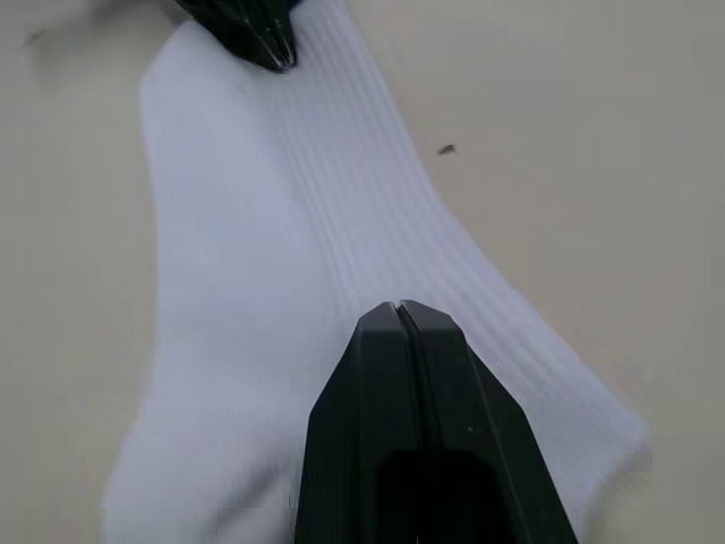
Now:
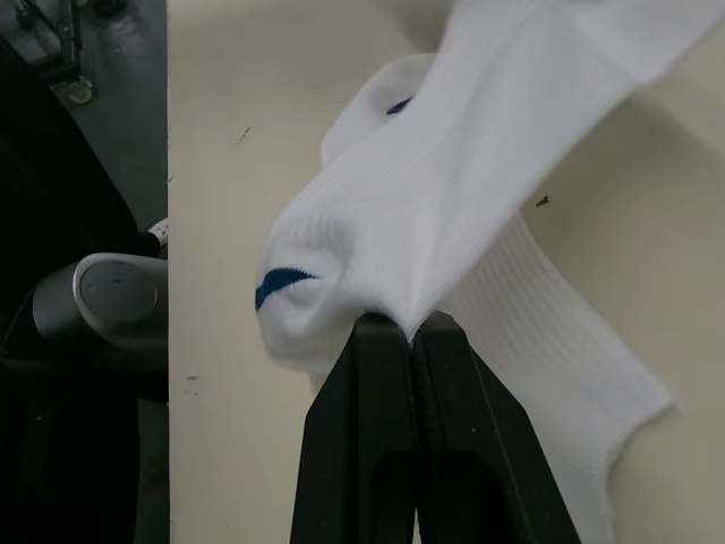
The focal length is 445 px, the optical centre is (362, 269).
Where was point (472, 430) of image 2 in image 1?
on the gripper
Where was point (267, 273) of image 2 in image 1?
moved
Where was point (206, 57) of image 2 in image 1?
out of view
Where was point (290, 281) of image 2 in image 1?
moved
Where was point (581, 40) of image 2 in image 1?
out of view
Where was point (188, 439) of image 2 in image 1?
out of view
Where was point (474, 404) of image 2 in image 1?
on the gripper
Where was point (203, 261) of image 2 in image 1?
out of view
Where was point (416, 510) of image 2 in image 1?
on the gripper
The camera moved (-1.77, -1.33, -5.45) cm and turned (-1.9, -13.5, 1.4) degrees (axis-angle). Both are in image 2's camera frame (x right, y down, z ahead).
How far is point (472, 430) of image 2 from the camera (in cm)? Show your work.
In image 1: it moves with the camera, so can't triangulate
Depth by eye ≈ 6.1 cm
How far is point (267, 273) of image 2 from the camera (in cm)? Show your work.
In image 1: it moved, so can't triangulate
Depth by eye ≈ 12.0 cm
